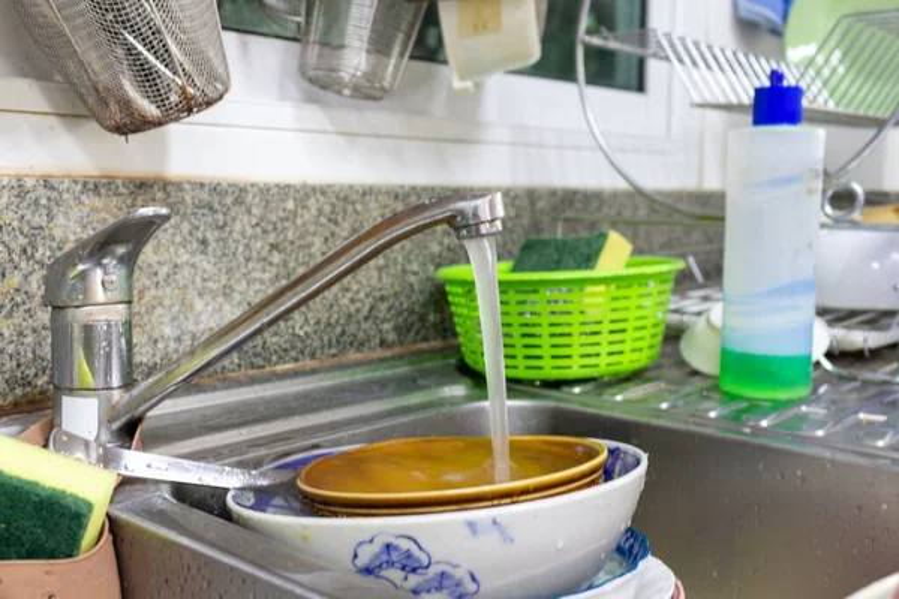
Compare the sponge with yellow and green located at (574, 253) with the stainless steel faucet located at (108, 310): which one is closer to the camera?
The stainless steel faucet

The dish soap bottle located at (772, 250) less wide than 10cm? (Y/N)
Y

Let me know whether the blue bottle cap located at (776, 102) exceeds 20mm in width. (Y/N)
Y

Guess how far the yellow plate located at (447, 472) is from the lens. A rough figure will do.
Approx. 80cm

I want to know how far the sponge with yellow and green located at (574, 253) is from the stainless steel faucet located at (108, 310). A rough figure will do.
Approx. 40cm

